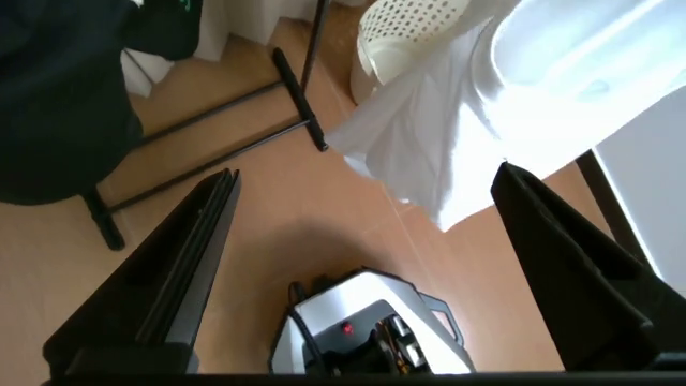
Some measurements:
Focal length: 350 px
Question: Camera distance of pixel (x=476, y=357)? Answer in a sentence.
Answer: Pixel (x=476, y=357) sits about 1278 mm away.

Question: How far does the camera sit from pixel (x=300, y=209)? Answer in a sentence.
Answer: Pixel (x=300, y=209) sits about 1242 mm away.

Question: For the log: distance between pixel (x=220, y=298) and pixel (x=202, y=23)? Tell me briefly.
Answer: Around 832 mm, point to point.

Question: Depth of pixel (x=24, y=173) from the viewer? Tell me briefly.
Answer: Close to 425 mm.

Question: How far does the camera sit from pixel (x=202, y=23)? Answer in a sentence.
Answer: It's 966 mm away.

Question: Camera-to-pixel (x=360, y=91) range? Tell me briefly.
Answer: Looks like 1187 mm.

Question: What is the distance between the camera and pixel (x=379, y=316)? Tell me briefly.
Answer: 1009 mm or so.

